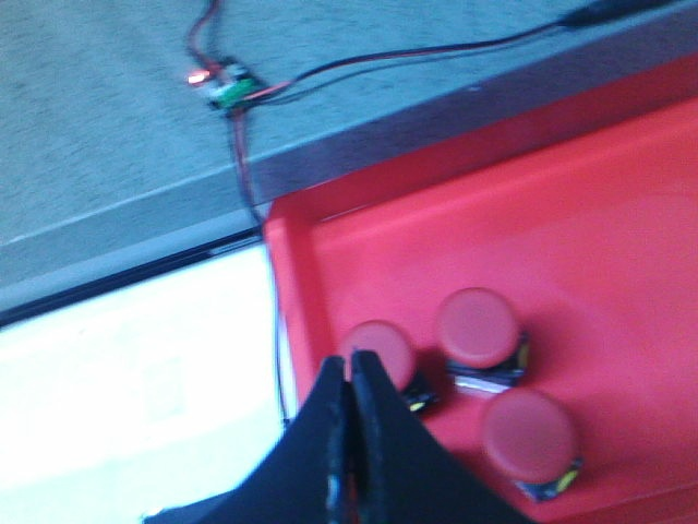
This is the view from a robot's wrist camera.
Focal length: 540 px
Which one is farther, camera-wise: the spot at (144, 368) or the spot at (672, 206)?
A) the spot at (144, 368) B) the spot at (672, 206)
A
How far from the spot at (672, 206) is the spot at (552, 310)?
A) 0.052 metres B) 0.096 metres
B
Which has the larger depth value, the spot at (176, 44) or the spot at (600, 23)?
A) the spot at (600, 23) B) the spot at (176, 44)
B
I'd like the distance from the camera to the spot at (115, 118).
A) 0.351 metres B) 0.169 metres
A
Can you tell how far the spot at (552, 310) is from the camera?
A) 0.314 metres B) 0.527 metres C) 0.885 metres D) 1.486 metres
A
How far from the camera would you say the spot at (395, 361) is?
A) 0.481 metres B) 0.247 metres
B
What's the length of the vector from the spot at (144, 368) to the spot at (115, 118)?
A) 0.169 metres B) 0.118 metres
A
